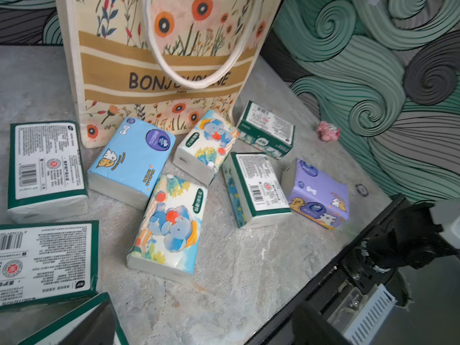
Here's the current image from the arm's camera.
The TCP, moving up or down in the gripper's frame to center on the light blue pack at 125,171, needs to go 46mm down.
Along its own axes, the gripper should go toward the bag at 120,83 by 131mm left and 70mm up.
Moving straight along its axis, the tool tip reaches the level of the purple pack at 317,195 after 331mm.
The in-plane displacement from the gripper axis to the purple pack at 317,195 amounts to 239mm right and 132mm down.
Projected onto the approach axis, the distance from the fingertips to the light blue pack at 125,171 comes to 250mm.
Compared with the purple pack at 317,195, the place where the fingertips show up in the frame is lower.
